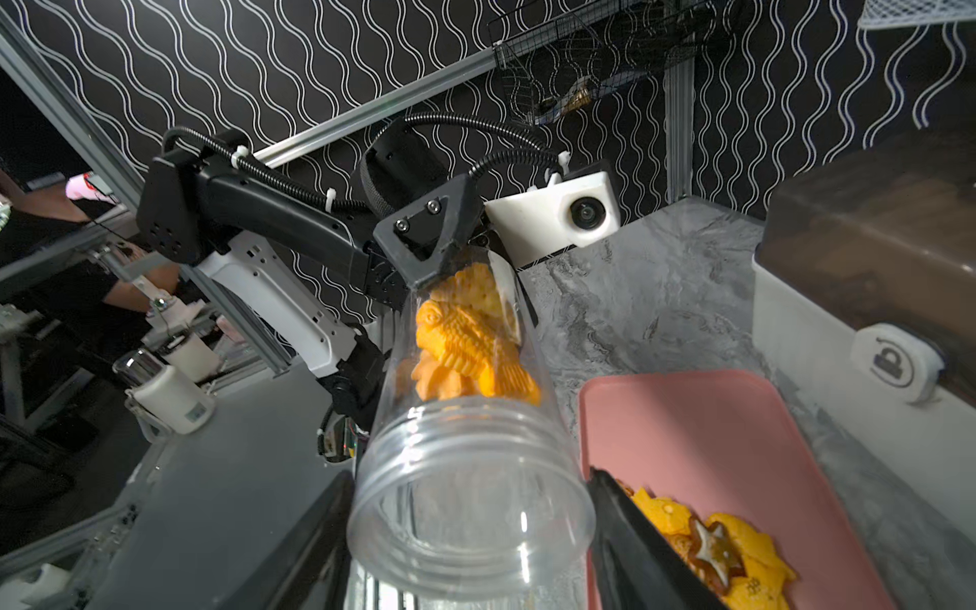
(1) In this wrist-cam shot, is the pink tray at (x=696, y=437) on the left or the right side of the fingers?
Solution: Right.
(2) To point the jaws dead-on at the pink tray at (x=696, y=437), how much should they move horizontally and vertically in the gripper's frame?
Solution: Right 253 mm and down 218 mm.
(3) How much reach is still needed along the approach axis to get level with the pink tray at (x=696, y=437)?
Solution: 222 mm.
